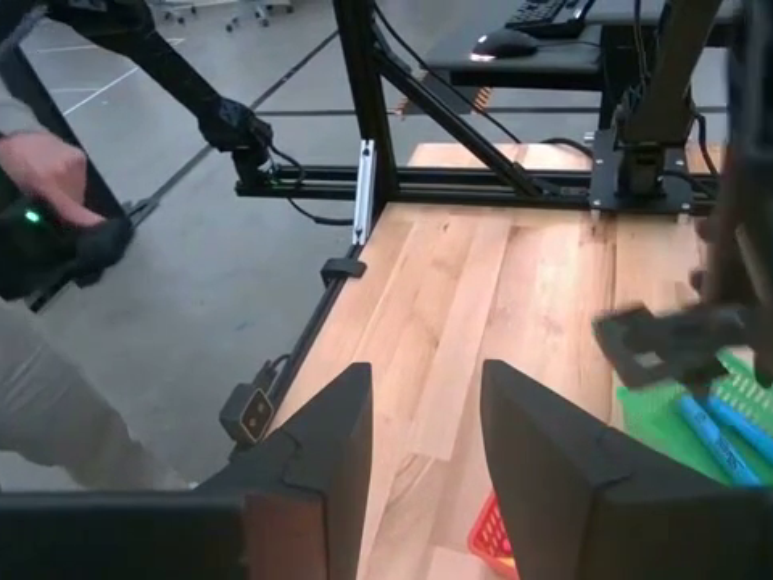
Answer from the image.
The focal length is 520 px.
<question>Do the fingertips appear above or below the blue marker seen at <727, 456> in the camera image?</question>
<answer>In the camera image, the fingertips are above the blue marker seen at <727, 456>.</answer>
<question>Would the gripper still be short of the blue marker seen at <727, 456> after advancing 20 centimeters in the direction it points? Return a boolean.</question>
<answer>true</answer>
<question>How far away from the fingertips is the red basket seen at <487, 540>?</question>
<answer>The distance separating the red basket seen at <487, 540> from the fingertips is 341 millimeters.</answer>
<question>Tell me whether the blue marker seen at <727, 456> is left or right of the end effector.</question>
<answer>To grasp the blue marker seen at <727, 456>, the jaws have to slide right.</answer>
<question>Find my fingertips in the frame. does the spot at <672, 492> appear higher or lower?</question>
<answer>In the frame, the spot at <672, 492> appears lower than the fingertips.</answer>
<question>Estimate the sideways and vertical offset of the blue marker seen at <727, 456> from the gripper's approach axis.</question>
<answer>To center the blue marker seen at <727, 456> on the tool axis, the gripper moves 278 millimeters to the right and 223 millimeters down.</answer>
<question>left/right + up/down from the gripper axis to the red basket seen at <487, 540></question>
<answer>The sideways and vertical offset from the gripper's axis to the red basket seen at <487, 540> is 71 millimeters to the right and 260 millimeters down.</answer>
